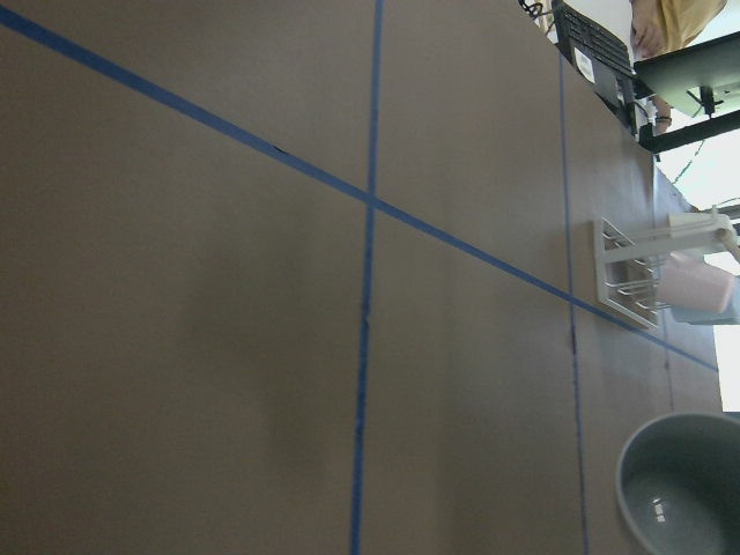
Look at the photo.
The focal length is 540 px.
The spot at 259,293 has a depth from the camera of 36.4 centimeters.
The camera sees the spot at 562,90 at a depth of 78.8 centimeters.
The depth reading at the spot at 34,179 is 27.9 centimeters.
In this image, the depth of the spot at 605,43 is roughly 120.3 centimeters.
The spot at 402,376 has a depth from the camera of 44.7 centimeters.
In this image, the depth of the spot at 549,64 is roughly 77.4 centimeters.
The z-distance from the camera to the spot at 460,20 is 61.3 centimeters.
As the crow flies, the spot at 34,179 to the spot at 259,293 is 14.4 centimeters.
